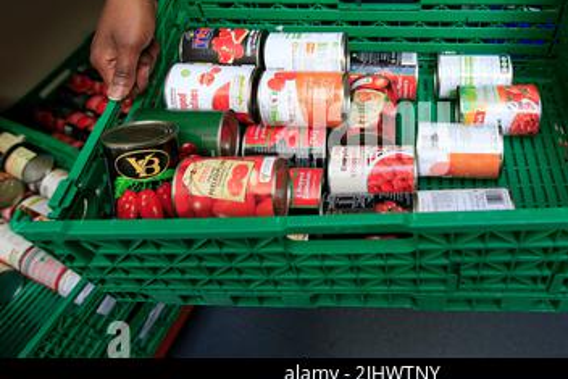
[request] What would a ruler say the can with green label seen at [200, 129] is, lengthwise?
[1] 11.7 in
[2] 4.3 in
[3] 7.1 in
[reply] [2] 4.3 in
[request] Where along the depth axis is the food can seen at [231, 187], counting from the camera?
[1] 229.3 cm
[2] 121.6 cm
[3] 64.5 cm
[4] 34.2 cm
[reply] [3] 64.5 cm
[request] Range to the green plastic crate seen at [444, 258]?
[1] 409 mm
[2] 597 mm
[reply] [2] 597 mm
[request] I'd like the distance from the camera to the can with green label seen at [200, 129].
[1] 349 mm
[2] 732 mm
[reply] [2] 732 mm
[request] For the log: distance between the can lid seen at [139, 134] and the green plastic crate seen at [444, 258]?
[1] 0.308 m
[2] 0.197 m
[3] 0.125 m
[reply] [1] 0.308 m
